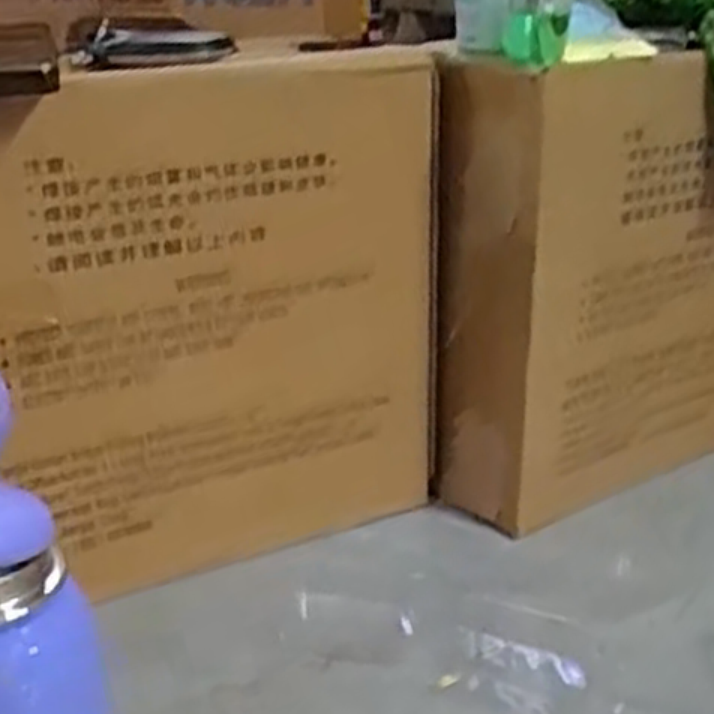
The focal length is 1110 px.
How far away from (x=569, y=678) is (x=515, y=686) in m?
0.03

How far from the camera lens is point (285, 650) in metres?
0.56

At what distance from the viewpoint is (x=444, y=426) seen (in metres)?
0.68

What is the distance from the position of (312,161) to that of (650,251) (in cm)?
21.5

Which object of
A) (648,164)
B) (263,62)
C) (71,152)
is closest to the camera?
(71,152)

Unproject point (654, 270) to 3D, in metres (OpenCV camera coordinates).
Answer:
(0.180, -0.052, 0.666)

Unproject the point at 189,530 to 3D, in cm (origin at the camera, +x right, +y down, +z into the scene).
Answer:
(-9.3, 9.6, 61.9)

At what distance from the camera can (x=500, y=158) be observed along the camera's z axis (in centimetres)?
59.4

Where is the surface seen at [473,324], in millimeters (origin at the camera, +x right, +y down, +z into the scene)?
(68, -19, 647)

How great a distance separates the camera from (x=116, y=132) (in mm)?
526

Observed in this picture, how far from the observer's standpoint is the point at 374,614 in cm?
57.9

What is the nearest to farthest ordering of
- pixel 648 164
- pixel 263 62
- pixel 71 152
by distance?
pixel 71 152
pixel 263 62
pixel 648 164

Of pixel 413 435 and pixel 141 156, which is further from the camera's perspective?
pixel 413 435

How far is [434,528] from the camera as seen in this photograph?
2.196 feet

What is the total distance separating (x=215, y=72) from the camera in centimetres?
54.9

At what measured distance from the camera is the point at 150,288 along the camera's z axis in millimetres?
562

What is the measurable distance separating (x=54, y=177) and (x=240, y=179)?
0.308ft

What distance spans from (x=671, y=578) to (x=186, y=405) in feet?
0.94

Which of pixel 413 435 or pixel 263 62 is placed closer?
pixel 263 62

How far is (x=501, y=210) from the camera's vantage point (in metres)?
0.61

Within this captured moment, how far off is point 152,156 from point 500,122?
0.604 feet

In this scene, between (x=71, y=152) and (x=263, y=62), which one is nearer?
(x=71, y=152)

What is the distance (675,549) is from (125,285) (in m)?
0.35
